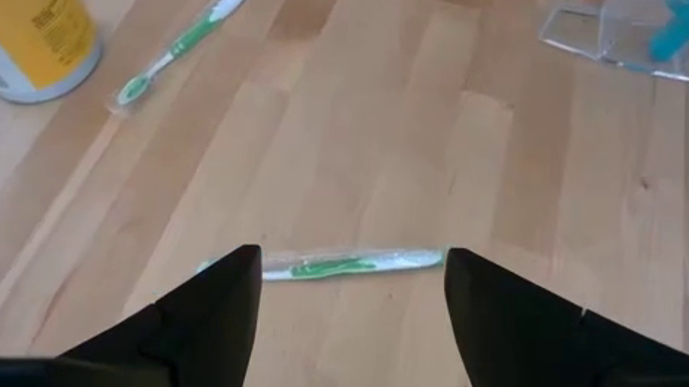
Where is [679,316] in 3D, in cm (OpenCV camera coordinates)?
(23.7, 8.7, 35.7)

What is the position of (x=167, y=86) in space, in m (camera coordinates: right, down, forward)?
(-0.158, -0.095, 0.413)

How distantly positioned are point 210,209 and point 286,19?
0.678 ft

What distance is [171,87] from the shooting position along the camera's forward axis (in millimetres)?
412

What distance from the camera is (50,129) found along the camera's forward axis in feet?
1.26

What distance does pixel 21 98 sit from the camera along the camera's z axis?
385 millimetres

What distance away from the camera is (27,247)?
0.34 metres

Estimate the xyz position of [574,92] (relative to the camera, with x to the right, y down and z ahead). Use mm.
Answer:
(204, -90, 439)

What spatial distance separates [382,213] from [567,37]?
262mm

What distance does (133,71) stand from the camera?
1.369 ft

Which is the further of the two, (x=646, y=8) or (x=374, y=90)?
(x=646, y=8)

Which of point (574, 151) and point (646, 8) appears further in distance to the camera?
point (646, 8)

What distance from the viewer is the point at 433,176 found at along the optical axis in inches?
15.45

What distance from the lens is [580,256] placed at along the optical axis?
0.37 meters

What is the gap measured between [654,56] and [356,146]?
0.973 feet

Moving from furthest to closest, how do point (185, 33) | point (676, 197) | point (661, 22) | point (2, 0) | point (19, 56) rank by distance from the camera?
1. point (661, 22)
2. point (185, 33)
3. point (676, 197)
4. point (19, 56)
5. point (2, 0)

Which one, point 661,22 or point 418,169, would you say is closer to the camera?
point 418,169

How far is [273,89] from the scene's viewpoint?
419mm

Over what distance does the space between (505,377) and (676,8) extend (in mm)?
443

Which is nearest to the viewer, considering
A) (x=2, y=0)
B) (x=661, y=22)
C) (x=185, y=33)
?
(x=2, y=0)

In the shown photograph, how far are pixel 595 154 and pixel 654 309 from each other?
128 mm

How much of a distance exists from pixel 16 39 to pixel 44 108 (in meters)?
0.07

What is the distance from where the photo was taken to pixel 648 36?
1.554 ft
